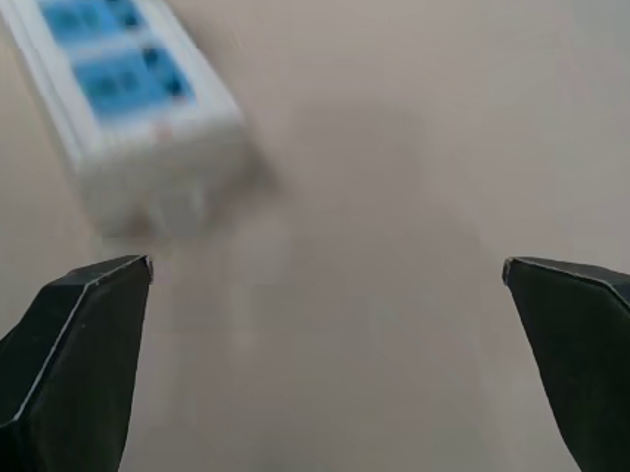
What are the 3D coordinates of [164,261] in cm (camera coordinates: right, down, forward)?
(-5.3, 0.9, 20.2)

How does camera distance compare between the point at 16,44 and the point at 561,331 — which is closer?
the point at 561,331

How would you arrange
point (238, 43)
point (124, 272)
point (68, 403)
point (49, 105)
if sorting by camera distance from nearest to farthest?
point (68, 403) < point (124, 272) < point (49, 105) < point (238, 43)

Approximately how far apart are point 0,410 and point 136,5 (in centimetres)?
20.0

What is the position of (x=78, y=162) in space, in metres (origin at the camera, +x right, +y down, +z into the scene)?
(-0.072, -0.022, 0.175)

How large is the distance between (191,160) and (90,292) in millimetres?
129

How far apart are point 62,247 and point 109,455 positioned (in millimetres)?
145

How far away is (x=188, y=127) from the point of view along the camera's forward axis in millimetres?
189

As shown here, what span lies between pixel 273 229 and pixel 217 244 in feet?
0.069

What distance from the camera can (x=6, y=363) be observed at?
0.205ft

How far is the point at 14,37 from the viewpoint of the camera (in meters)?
0.205

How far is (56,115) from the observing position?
18.3 cm

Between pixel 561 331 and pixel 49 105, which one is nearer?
pixel 561 331

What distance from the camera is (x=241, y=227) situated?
0.211m

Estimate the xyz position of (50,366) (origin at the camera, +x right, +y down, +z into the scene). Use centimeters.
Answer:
(-2.9, 1.4, 6.2)

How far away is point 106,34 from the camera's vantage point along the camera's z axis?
8.19 inches

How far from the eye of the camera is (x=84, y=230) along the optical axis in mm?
209

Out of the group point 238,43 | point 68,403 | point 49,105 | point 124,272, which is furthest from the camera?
point 238,43

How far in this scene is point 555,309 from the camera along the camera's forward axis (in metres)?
0.091

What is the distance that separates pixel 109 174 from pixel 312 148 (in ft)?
0.283

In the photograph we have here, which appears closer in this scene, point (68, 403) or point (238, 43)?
point (68, 403)

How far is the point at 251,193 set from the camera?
0.219 m

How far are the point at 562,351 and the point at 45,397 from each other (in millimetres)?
71
